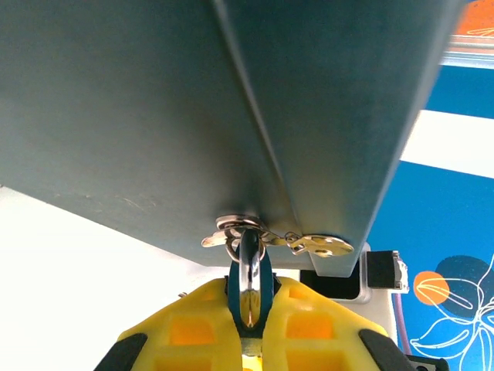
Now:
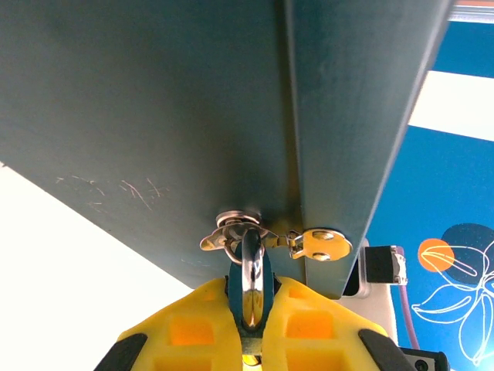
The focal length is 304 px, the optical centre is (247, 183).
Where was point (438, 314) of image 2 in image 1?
[437, 349]
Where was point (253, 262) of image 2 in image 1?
moved
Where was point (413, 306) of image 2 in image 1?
[411, 341]
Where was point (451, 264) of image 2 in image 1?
[447, 297]
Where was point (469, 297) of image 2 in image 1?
[467, 331]
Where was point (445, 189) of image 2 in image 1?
[437, 222]
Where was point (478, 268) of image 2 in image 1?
[474, 301]
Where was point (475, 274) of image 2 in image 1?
[470, 307]
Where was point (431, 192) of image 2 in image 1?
[423, 224]
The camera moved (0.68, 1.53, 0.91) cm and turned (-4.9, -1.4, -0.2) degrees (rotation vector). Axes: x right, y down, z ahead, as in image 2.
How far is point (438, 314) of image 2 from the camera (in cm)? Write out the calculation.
Match in image 1: (437, 349)
Lens distortion: small
Without the rotation = (437, 349) rotated by (4.9, 1.4, 0.2) degrees = (439, 320)
Disparity in y = 320 - 314 = 6 px, too small to triangulate
Depth by eye ~ 56.2 cm
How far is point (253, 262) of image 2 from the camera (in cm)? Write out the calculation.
Match in image 1: it moved, so can't triangulate
Depth by eye ~ 7.1 cm
